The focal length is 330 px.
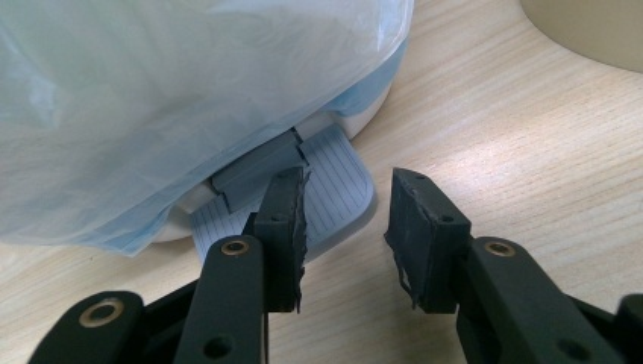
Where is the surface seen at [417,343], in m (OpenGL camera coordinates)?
(0.027, -0.045, -0.092)

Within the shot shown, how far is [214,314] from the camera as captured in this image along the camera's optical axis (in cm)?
5.1

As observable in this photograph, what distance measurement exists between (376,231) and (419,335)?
0.114ft

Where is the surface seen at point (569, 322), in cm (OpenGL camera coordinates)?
(3.6, -2.0, -4.8)

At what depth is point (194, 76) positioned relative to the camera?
0.07 meters

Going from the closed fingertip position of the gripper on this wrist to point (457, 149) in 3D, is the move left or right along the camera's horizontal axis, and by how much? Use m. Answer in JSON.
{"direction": "right", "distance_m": 0.039}

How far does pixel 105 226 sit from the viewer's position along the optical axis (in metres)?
0.10

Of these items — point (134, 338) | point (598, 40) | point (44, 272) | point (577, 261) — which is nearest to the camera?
point (134, 338)

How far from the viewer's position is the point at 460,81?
13.4 cm

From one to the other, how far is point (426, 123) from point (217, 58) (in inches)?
3.48

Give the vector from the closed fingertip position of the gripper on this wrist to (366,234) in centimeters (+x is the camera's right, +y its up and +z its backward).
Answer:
(0.6, -1.1, -0.1)

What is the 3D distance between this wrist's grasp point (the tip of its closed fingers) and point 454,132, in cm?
4.8

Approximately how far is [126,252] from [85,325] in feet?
0.26

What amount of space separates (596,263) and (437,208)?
0.05m

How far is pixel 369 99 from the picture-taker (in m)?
0.12

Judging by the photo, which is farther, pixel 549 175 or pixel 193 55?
pixel 549 175

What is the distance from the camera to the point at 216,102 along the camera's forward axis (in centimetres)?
8.1

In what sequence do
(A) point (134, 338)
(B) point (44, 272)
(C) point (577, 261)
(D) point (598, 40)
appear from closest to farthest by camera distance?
(A) point (134, 338) < (C) point (577, 261) < (D) point (598, 40) < (B) point (44, 272)

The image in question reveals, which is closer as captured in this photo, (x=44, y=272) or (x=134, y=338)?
(x=134, y=338)

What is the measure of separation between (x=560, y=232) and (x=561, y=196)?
0.01 m

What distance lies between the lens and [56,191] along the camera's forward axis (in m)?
0.09

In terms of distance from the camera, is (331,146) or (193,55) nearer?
(193,55)

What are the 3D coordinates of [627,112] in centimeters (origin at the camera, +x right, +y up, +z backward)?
(9.6, 2.2, -10.3)

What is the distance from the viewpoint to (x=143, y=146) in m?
0.09

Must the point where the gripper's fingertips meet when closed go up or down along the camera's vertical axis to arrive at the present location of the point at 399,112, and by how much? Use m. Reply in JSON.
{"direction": "up", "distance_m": 0.036}

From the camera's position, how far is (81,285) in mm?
152
